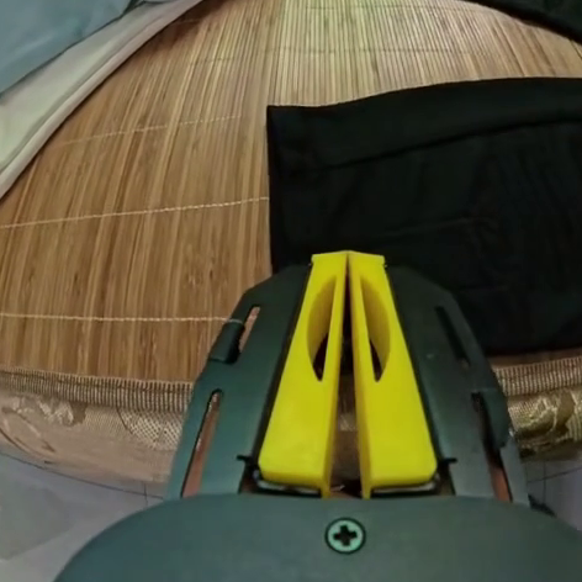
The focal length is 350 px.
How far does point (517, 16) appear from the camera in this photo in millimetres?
230

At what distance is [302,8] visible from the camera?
0.849 ft

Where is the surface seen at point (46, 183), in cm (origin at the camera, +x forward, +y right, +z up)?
(23.9, -20.2, 8.2)

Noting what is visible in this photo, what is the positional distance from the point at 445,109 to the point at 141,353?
25.1 centimetres

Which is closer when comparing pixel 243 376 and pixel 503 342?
pixel 243 376

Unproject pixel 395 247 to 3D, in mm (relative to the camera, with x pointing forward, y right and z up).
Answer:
(183, 57, 24)

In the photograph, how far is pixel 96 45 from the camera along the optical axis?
0.259m

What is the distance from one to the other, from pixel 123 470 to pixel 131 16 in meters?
0.393

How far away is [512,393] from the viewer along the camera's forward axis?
0.524ft

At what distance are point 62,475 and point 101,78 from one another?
972 mm

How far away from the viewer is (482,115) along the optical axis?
19.7 centimetres

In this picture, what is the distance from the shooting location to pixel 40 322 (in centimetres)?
20.8

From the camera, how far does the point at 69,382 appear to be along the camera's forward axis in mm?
194

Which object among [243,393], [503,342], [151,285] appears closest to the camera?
[243,393]

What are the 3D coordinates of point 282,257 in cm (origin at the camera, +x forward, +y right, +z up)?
(19.2, -0.5, 1.9)

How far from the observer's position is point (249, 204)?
0.208 metres

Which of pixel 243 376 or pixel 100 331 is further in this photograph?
pixel 100 331

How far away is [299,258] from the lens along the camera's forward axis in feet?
0.625

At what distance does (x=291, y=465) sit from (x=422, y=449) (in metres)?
0.027

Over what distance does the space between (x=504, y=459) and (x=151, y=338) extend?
18.4 centimetres

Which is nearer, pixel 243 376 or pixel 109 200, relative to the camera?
pixel 243 376

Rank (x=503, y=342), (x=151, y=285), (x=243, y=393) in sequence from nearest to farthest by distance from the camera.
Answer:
(x=243, y=393) < (x=503, y=342) < (x=151, y=285)
